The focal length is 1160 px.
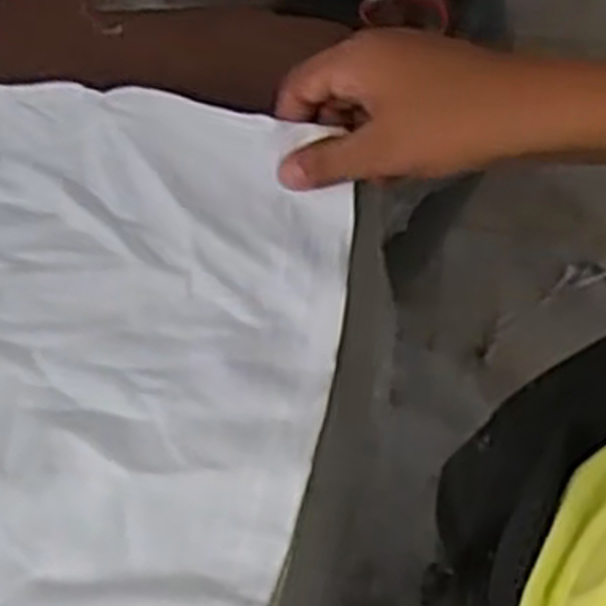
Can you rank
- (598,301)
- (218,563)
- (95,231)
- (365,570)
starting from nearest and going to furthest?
(218,563) → (95,231) → (365,570) → (598,301)

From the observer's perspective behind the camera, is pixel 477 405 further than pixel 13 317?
Yes

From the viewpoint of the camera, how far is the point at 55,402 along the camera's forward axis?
475mm

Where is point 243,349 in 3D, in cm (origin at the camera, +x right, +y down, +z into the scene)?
(-2.5, 1.9, 48.2)

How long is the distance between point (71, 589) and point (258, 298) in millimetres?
141

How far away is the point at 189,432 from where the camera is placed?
0.47 meters

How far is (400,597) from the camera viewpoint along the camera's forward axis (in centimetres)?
94.0

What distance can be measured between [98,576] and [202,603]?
0.05 metres

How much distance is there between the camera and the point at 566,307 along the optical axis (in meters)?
1.39

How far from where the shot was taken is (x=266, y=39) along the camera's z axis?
56.2cm

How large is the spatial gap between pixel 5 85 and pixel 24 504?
0.625 ft

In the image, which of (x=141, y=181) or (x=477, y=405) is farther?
(x=477, y=405)

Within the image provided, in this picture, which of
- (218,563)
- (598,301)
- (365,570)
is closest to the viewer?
(218,563)

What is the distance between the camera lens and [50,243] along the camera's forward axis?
19.74 inches

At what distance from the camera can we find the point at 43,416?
47.1 centimetres

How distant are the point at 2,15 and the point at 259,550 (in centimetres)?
29.4

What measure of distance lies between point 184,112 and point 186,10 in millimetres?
88

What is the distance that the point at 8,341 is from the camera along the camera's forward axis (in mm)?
485

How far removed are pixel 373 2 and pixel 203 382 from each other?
20.9 centimetres

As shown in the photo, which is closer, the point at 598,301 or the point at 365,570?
the point at 365,570

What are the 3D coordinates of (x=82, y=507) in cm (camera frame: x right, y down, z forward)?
(-8.7, 8.1, 45.5)

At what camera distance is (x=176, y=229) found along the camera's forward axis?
499 mm

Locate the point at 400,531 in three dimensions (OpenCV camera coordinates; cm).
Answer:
(8.1, 19.0, 96.0)
